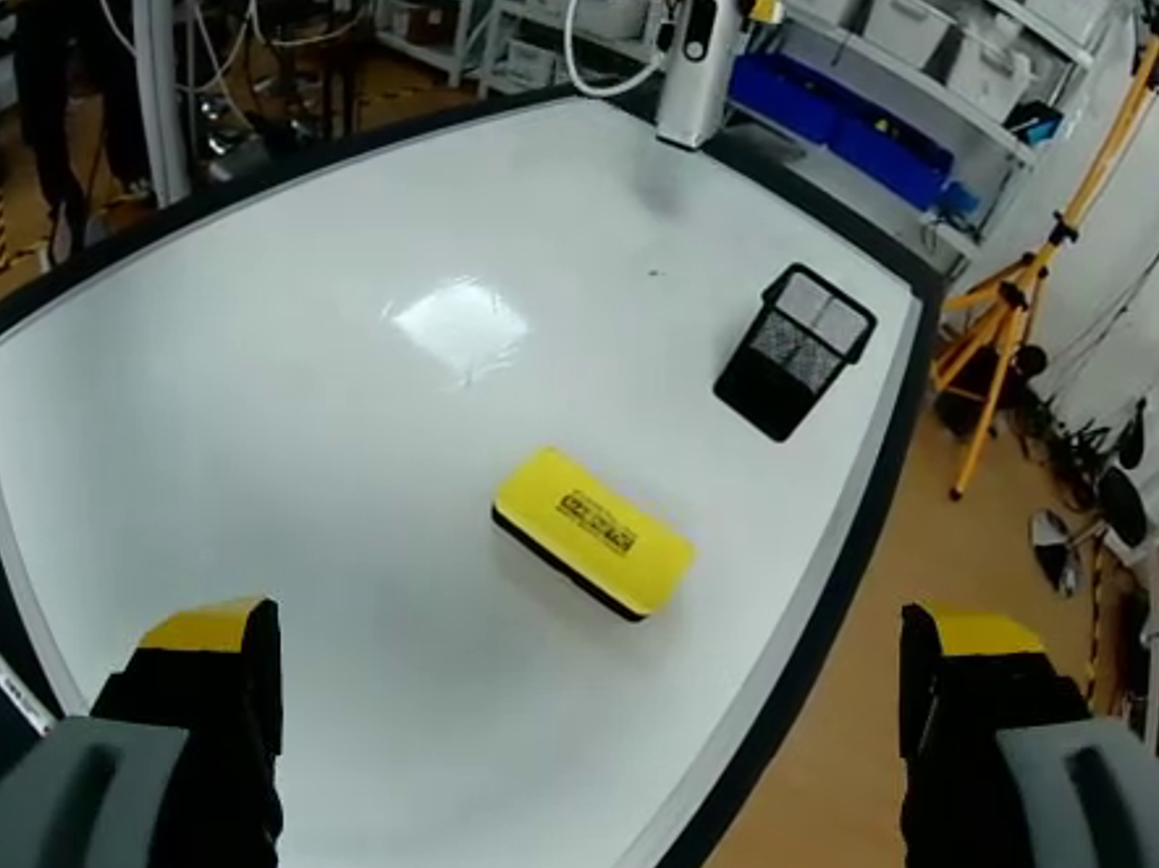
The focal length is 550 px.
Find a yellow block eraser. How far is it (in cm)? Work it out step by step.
Position in the image: (620, 554)
Edges: (509, 478), (672, 589)
Span in pixels = sqrt((672 - 509)^2 + (589 - 478)^2) = 197 px
True span ≈ 10.8 cm
Distance = focal length * true span / span in pixels = 550 * 10.8 / 197 = 30.2 cm
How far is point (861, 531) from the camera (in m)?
0.363
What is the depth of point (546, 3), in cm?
208.0
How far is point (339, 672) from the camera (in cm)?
22.6
